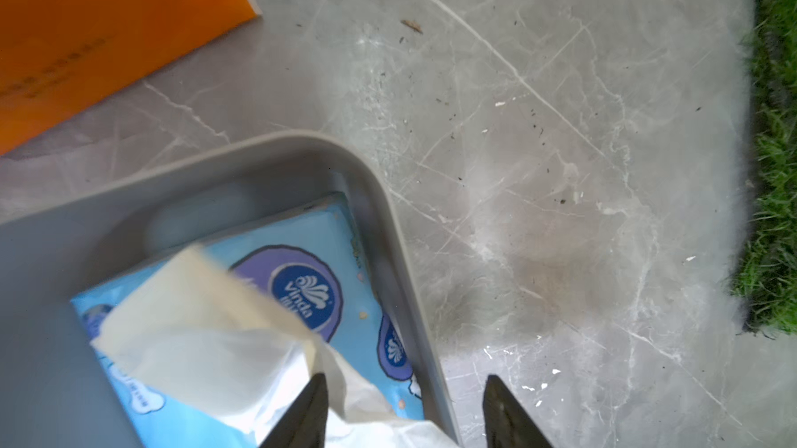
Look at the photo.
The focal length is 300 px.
To aim the arm at the blue tissue pack @ <295, 296>, jog it 4.1 cm left and 1.3 cm up.
To line up with the orange carton @ <64, 45>, the gripper must shift left.
In the pointing direction, the distance still to close between the jaws and the blue tissue pack @ <295, 296> is 2.8 cm.
